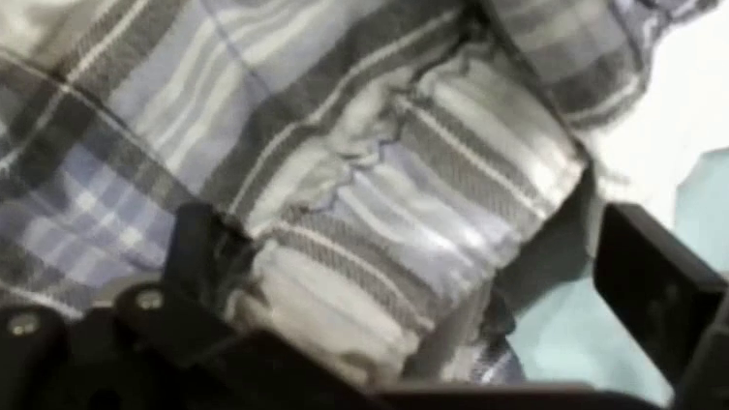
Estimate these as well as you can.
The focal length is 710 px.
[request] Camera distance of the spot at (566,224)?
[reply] 213 mm, roughly.
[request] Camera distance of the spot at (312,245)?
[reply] 143 mm, roughly.
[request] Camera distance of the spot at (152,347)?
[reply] 102 mm, roughly.
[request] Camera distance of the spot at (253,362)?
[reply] 92 mm, roughly.
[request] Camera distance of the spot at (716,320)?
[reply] 114 mm, roughly.
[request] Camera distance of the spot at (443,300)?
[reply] 148 mm, roughly.
